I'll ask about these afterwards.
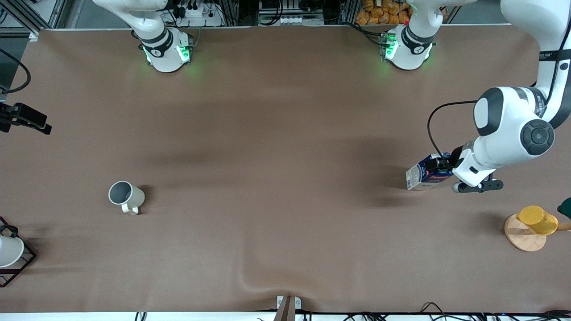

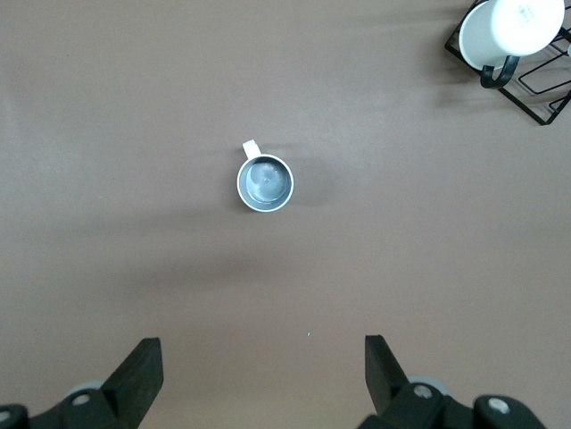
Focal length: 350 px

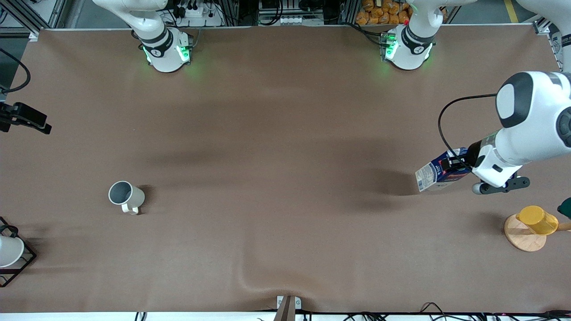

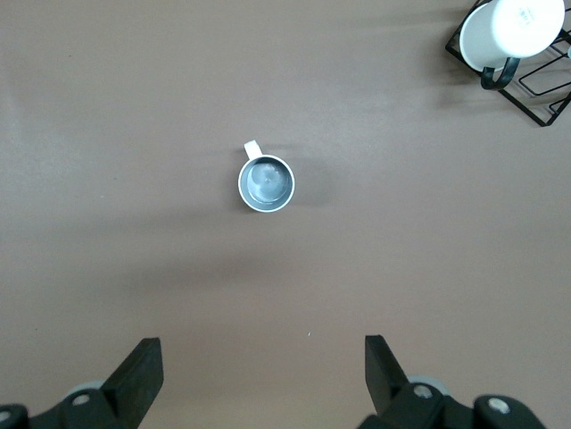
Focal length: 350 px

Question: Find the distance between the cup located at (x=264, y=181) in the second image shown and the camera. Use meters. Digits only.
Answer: 0.579

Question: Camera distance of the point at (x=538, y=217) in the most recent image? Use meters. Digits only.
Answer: 0.611

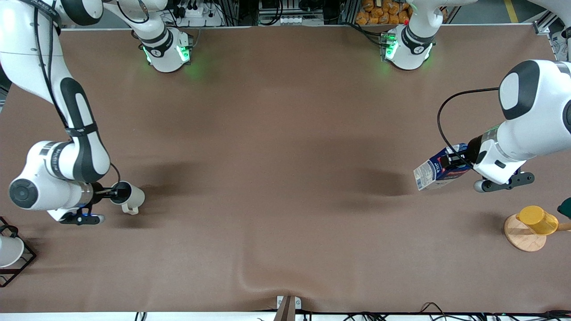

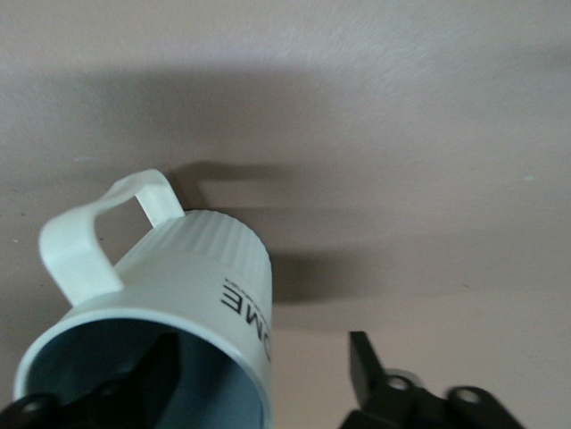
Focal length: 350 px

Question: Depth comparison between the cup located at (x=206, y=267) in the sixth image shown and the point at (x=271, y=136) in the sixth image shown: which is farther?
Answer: point at (x=271, y=136) in the sixth image shown

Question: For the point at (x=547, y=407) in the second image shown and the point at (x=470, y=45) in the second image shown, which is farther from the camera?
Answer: point at (x=547, y=407) in the second image shown

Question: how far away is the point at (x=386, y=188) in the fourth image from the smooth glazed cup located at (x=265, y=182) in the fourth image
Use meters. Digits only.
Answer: 0.208

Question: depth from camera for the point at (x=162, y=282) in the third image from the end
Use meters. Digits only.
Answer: 0.614

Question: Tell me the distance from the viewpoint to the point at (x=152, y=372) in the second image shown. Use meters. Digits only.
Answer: 0.140

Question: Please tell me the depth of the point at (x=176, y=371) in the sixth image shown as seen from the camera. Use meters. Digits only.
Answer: 0.151

